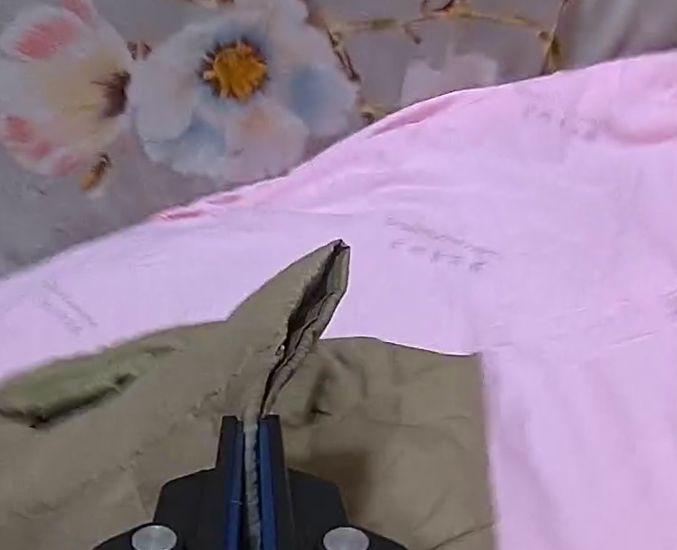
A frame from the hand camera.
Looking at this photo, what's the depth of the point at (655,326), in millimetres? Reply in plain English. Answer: The point at (655,326) sits 312 mm from the camera.
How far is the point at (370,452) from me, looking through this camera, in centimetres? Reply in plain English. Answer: The point at (370,452) is at a depth of 26.1 cm.
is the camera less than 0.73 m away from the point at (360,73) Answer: Yes
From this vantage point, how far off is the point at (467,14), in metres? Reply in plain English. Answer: The point at (467,14) has a depth from the camera of 0.478 m.
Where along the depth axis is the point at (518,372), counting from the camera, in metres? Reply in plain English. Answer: The z-distance from the camera to the point at (518,372) is 0.322 m.
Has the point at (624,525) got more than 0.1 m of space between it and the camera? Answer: Yes
